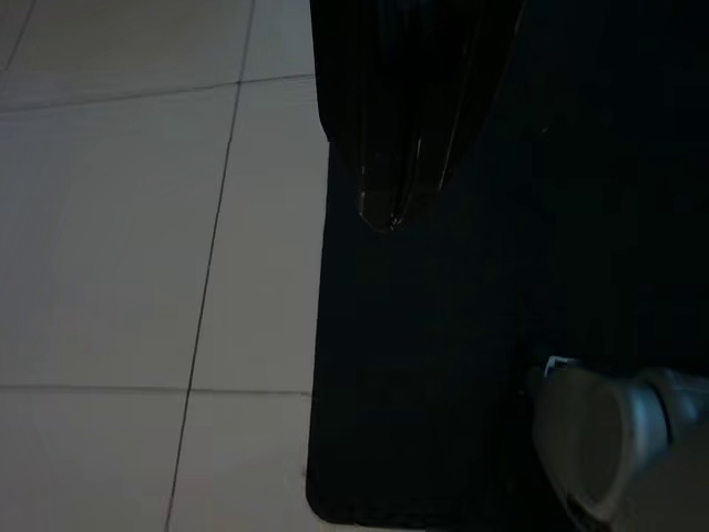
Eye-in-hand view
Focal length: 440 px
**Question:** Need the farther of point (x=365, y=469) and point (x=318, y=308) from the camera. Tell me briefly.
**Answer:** point (x=318, y=308)

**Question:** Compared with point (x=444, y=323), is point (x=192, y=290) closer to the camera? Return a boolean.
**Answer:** false

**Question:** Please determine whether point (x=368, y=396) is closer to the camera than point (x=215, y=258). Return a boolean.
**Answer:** true

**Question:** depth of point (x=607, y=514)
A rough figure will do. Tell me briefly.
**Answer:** Depth: 0.27 m.

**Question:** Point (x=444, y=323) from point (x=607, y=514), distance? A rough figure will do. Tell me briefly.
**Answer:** Around 0.37 m, point to point.

